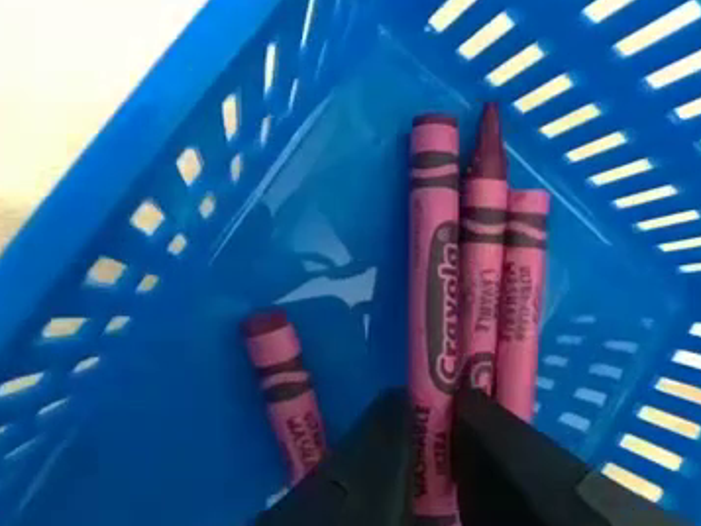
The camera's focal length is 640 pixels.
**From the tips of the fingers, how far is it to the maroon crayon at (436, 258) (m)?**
approx. 0.026 meters

